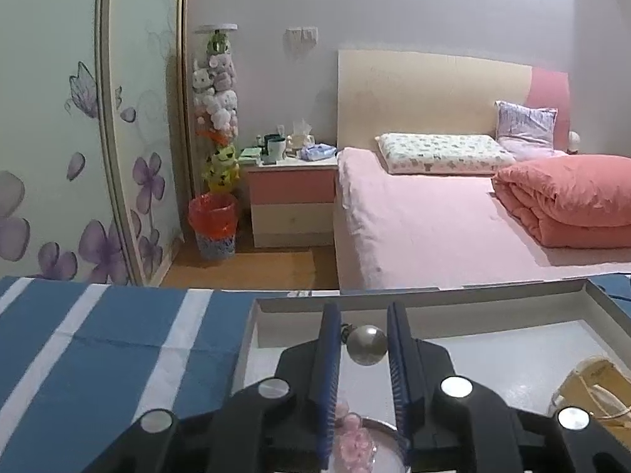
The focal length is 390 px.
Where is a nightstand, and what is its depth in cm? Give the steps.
Pixel: (290, 193)
Edge pixels: (290, 158), (292, 246)
Span in pixels = sqrt((292 - 290)^2 + (246 - 158)^2) = 88 px
Actual span ≈ 46.6 cm
Distance = focal length * actual span / span in pixels = 390 * 46.6 / 88 = 206.5 cm
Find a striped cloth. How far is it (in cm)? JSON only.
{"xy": [51, 370], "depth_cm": 23.0}
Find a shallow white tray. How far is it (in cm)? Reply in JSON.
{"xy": [516, 339], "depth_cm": 31.4}
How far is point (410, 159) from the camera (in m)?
1.76
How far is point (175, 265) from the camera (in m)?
1.80
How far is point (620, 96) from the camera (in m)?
2.25
